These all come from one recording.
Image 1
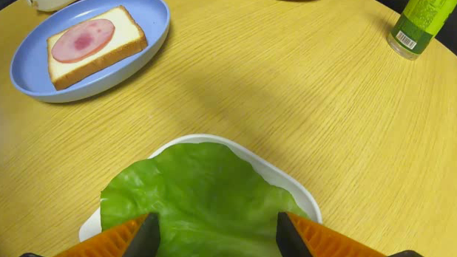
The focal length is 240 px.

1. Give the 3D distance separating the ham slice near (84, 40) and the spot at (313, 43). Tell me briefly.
Roughly 26.6 centimeters in a straight line.
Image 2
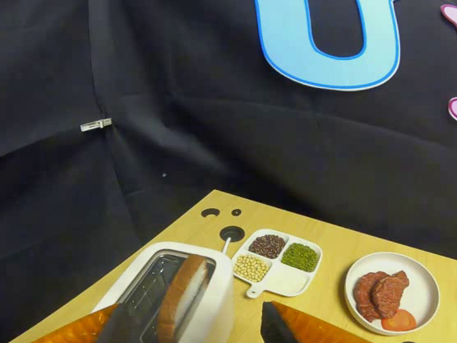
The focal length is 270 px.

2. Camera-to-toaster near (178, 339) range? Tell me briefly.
19.4 centimeters or so.
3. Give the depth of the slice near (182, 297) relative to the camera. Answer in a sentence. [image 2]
Its depth is about 20.9 centimeters.
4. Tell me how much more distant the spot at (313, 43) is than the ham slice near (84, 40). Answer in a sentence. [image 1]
The gap is 5.4 centimeters.
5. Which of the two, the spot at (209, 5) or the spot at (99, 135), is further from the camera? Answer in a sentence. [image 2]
My answer is the spot at (99, 135).
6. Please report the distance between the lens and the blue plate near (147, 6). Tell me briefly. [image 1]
Roughly 25.8 centimeters from the viewpoint.
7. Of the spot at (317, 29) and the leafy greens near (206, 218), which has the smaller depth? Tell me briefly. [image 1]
Closer: the leafy greens near (206, 218)
